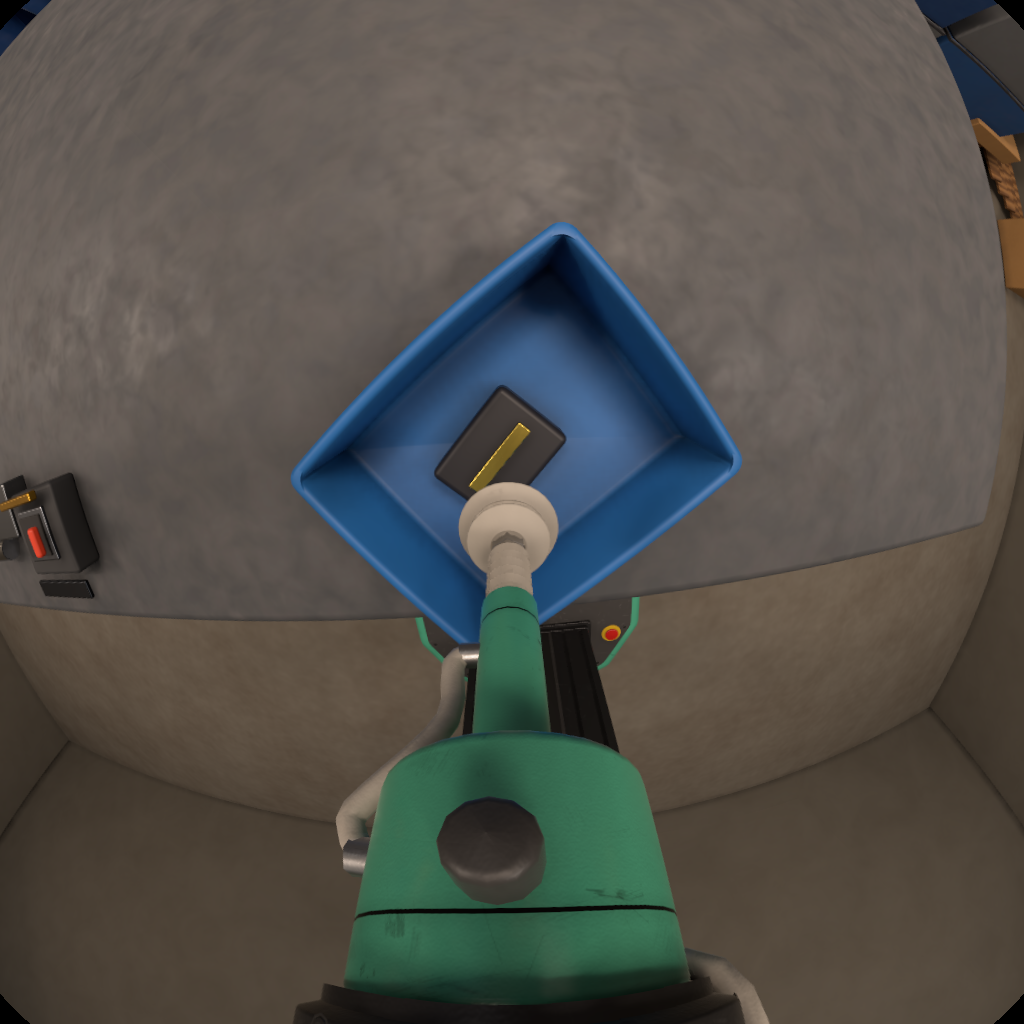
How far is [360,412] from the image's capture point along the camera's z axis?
220 millimetres

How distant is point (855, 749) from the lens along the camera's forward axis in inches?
67.66

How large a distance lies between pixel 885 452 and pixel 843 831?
7.907ft

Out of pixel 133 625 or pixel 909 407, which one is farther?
pixel 133 625

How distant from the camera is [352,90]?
203mm

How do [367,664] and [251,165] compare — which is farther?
[367,664]

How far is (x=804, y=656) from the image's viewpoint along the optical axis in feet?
4.56

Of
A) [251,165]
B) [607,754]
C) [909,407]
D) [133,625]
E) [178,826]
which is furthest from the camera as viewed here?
[178,826]

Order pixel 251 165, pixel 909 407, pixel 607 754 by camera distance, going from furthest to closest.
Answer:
1. pixel 909 407
2. pixel 251 165
3. pixel 607 754

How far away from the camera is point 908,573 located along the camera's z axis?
1.27m

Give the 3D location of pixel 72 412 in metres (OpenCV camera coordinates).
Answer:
(-0.500, -0.113, 0.285)

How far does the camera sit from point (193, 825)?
1585 mm

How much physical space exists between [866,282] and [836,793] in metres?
2.65

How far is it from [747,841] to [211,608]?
8.002 feet

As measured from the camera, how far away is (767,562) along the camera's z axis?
36.0 centimetres

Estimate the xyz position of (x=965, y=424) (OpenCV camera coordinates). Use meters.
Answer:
(0.570, -0.110, 0.303)

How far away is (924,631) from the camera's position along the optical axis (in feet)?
4.66

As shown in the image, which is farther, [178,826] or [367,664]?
[178,826]

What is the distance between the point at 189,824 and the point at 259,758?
1.07 meters

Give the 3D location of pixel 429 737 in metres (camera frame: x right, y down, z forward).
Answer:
(-0.019, 0.051, 0.085)

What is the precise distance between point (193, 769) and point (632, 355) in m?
2.98

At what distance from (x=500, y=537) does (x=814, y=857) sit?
2524mm

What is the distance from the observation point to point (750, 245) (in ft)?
0.84
